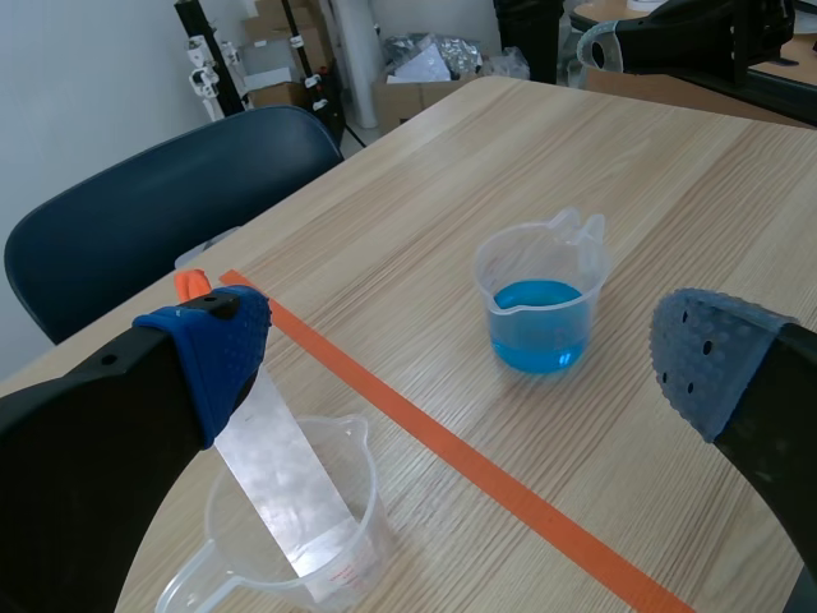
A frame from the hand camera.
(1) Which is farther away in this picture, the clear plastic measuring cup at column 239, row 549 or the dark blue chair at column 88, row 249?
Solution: dark blue chair
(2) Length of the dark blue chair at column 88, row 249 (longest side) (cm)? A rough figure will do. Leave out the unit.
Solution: 41
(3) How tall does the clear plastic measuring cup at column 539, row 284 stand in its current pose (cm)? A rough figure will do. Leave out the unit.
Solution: 8
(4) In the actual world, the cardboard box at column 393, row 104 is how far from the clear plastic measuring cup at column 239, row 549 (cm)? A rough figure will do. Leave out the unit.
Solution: 211
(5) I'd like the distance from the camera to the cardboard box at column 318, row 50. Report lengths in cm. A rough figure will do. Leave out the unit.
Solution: 212
